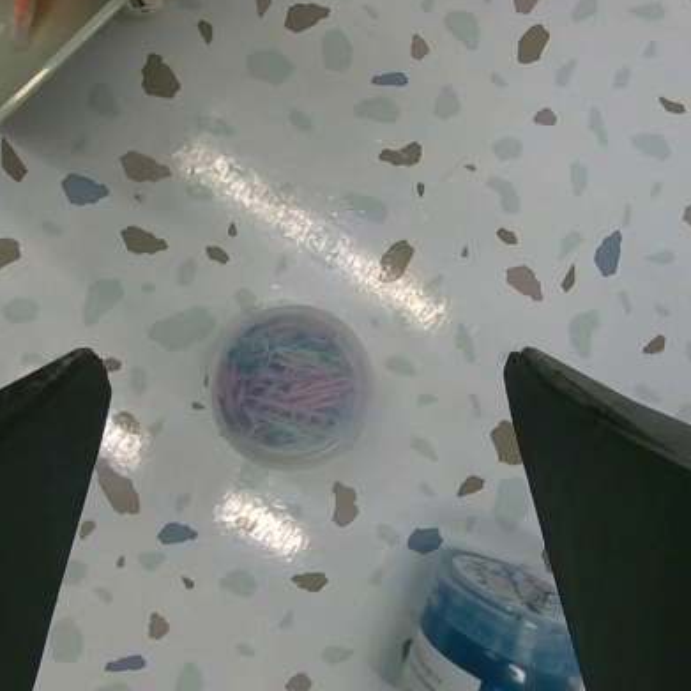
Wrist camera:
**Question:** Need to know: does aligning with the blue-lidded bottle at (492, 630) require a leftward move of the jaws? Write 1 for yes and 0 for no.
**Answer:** 0

